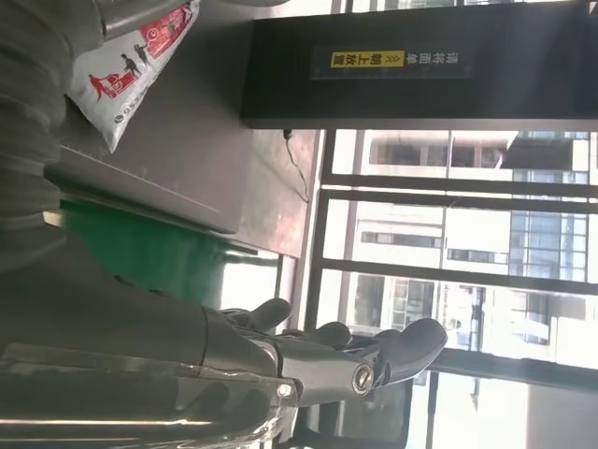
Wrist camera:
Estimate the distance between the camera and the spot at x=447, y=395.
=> 147.0cm.
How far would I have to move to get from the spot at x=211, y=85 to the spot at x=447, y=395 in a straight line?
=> 146.9cm.
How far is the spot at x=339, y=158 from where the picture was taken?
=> 180.3cm.
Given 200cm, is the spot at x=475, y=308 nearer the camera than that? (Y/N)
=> Y.
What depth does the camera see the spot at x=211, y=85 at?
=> 41.2cm.
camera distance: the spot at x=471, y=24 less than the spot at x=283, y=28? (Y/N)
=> Y.
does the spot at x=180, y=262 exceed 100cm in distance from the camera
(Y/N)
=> N.
